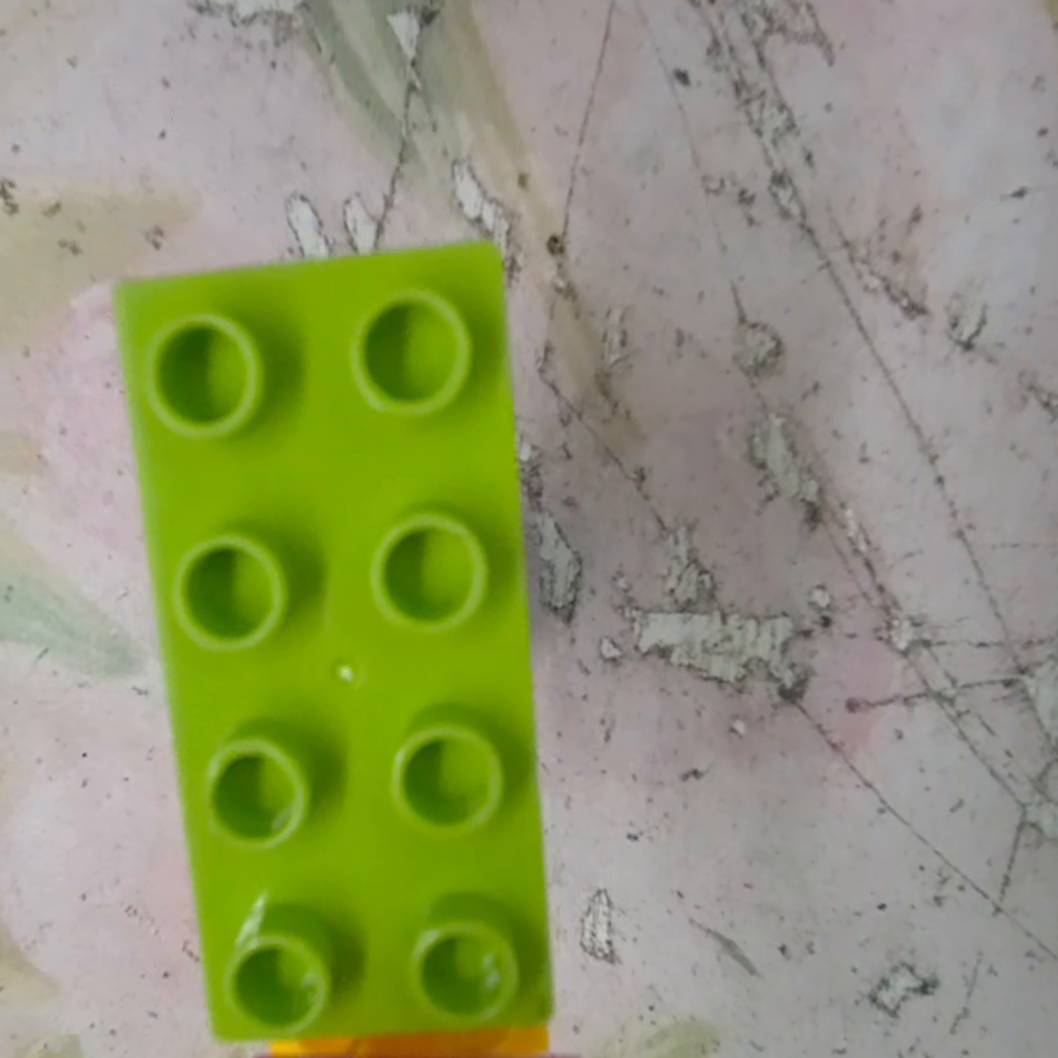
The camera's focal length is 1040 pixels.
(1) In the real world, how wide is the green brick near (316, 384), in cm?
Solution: 3.0
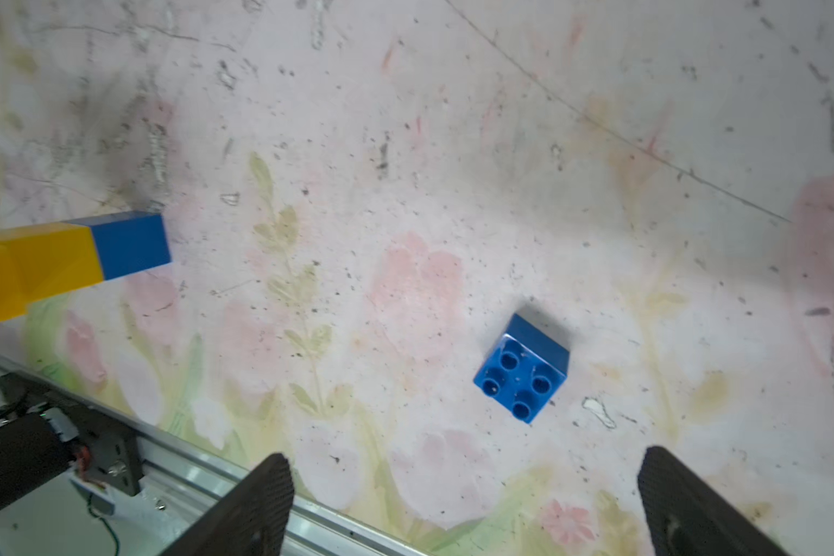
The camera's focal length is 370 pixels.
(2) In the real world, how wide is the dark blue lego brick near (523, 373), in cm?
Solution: 3.1
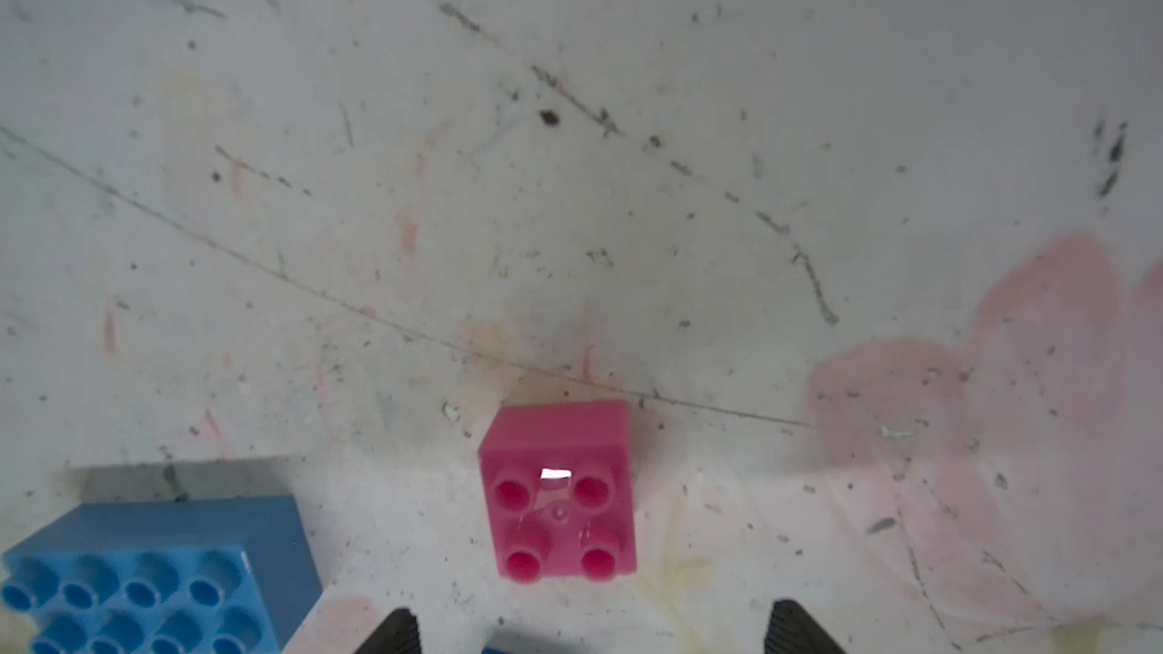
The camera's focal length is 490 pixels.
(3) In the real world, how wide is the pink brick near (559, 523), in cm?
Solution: 3.0
